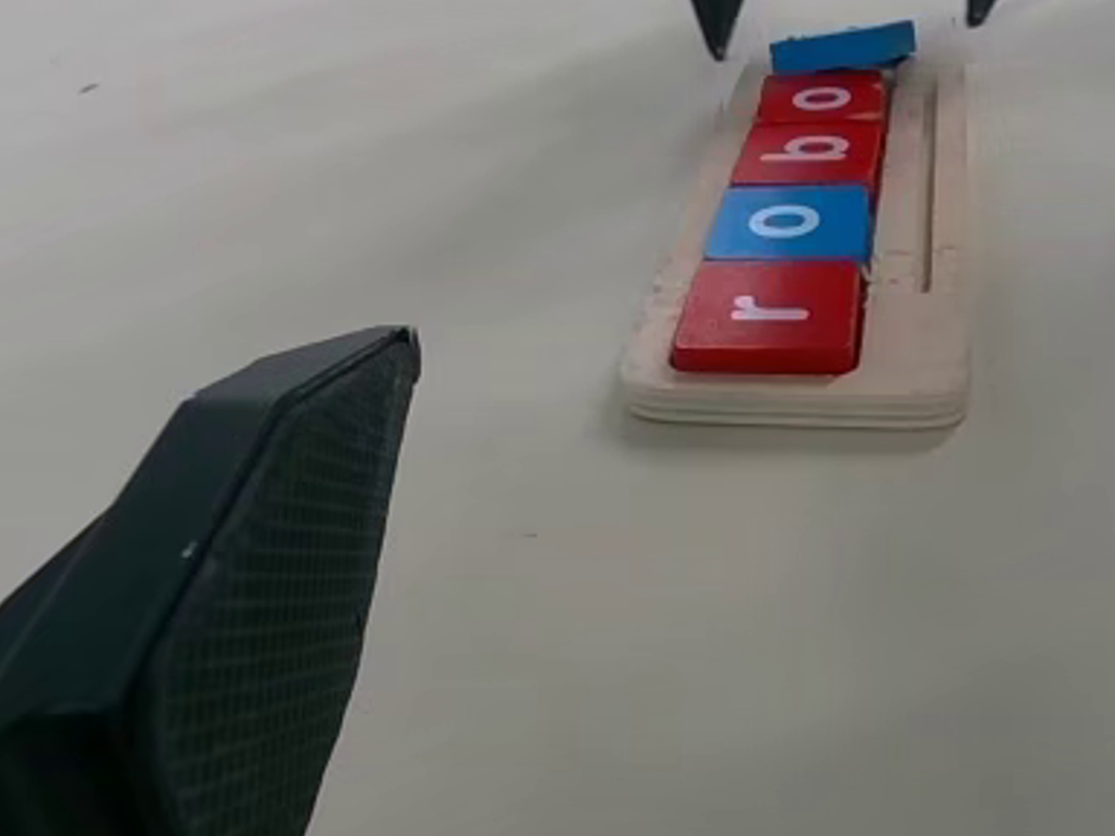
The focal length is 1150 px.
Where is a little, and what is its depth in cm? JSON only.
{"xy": [846, 47], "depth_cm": 29.7}
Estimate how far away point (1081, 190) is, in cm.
25.4
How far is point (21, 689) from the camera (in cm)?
5.6
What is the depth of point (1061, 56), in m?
0.31
